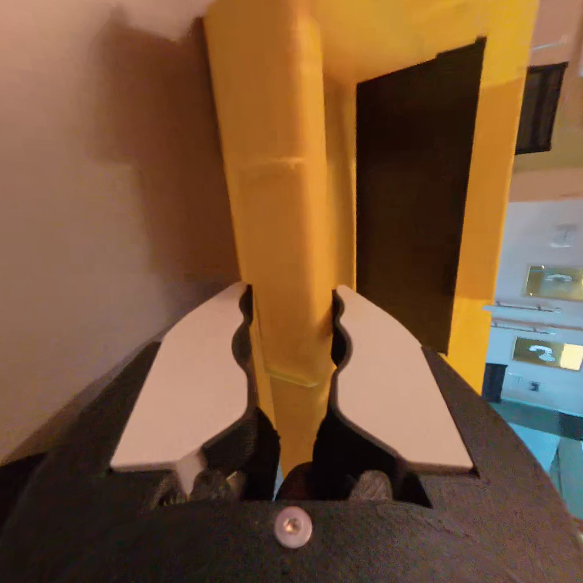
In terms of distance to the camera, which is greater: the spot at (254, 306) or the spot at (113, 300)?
the spot at (254, 306)

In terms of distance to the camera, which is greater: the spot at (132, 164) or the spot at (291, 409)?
the spot at (291, 409)

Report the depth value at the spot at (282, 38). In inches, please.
3.4 inches

